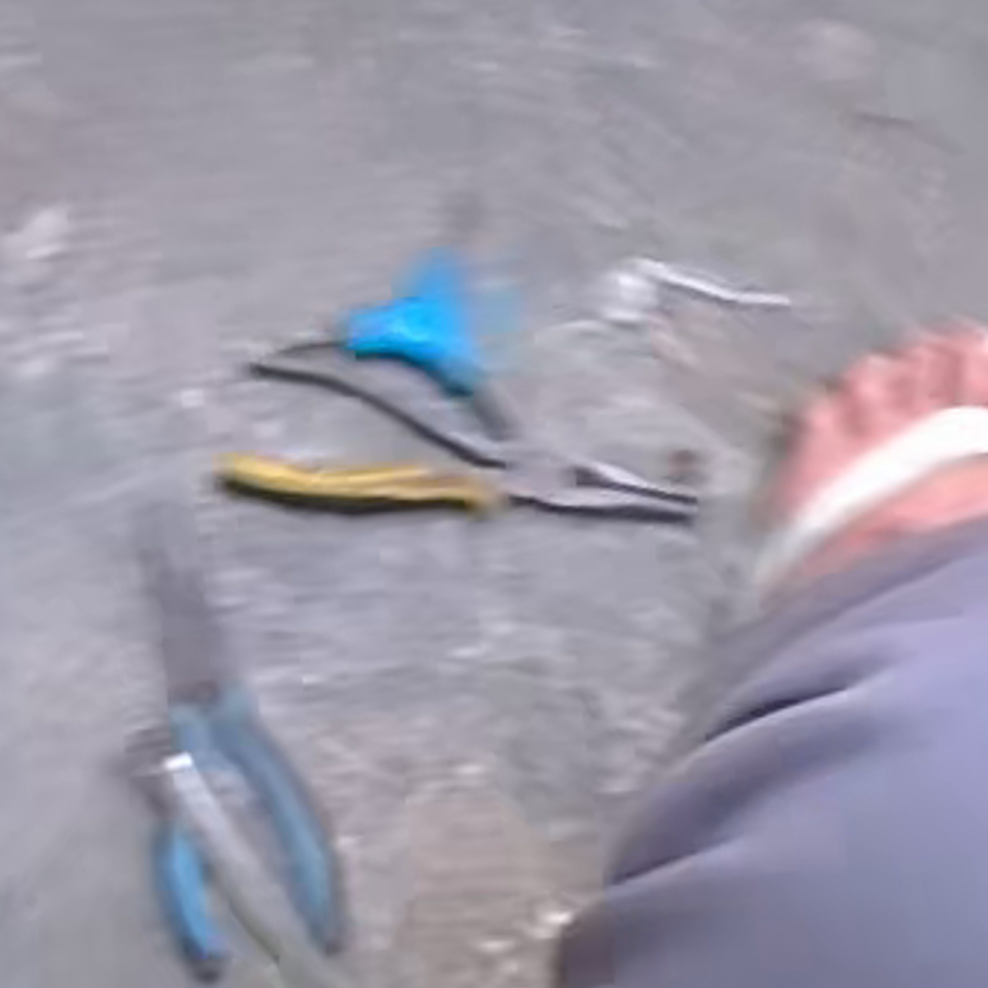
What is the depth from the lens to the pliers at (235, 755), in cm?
73.3
